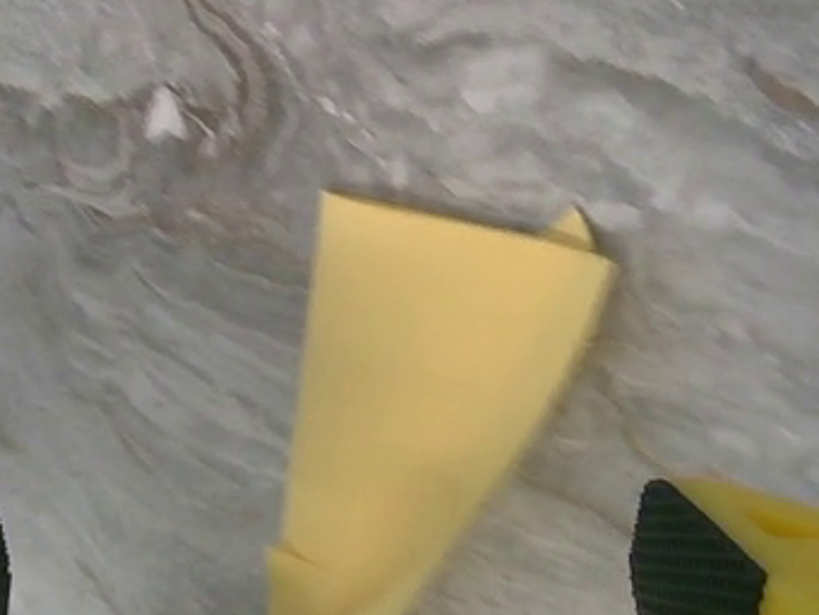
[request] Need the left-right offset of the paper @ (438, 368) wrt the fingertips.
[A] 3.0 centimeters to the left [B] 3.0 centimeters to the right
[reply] [B]
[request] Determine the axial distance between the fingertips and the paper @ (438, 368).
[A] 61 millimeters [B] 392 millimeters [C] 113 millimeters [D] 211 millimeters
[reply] [C]
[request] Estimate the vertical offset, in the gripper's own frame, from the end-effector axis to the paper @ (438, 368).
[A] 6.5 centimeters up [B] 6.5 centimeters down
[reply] [B]
